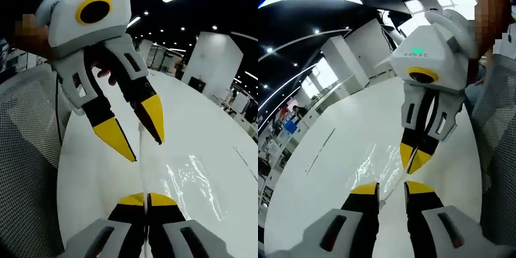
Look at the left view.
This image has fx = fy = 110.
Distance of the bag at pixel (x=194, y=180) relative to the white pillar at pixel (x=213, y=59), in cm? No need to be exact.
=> 284cm
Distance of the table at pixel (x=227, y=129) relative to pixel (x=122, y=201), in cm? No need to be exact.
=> 67cm
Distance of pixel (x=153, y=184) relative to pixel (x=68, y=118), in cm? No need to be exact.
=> 27cm
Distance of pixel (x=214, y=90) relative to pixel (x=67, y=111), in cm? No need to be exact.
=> 284cm
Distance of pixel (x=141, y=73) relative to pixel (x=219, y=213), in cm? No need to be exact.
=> 27cm
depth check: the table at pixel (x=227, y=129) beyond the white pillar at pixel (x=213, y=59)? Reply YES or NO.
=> NO
